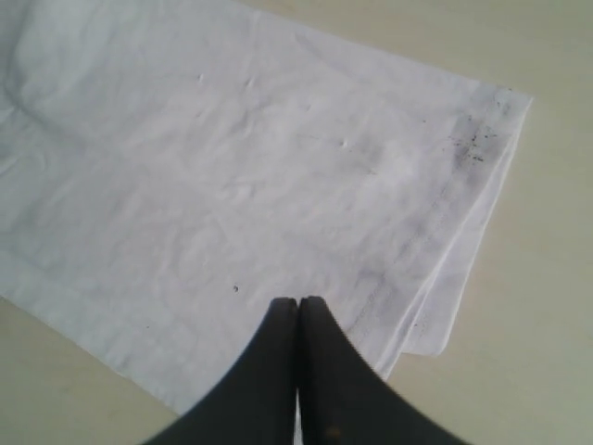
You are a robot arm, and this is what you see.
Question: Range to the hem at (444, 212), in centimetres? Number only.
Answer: 27.2

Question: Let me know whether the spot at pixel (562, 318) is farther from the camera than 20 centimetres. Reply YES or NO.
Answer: YES

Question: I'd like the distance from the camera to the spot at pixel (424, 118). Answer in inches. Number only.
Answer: 11.3

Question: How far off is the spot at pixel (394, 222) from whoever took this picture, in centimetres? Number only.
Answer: 27.2

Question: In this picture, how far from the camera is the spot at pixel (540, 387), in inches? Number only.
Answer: 9.7

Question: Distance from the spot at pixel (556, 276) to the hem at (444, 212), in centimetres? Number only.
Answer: 6.9

